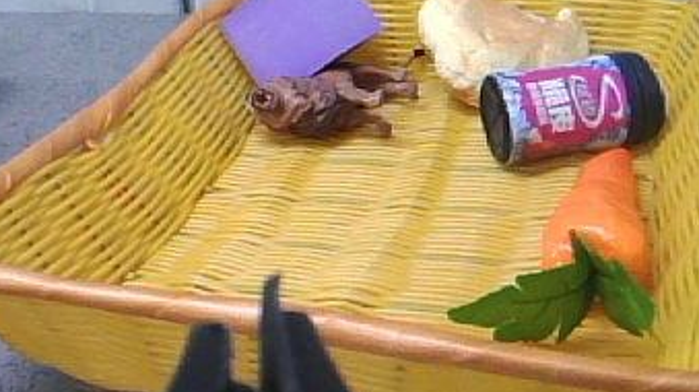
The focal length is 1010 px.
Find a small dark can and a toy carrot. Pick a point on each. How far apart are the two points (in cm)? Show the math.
Small dark can: pixel (596, 102), depth: about 50.3 cm
Toy carrot: pixel (601, 205), depth: about 40.2 cm
Difference across the image: about 5.4 cm
Depth difference = 50.3 - 40.2 = 10.1 cm
Total distance = sqrt(difference across the image^2 + depth difference^2) = sqrt(5.4^2 + 10.1^2) = 11.5 cm
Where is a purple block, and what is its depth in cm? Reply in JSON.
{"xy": [308, 13], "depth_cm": 58.2}
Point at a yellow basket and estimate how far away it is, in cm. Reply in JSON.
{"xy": [139, 225], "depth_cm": 47.3}
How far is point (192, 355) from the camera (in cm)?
10.2
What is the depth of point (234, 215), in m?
0.502
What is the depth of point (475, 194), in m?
0.503
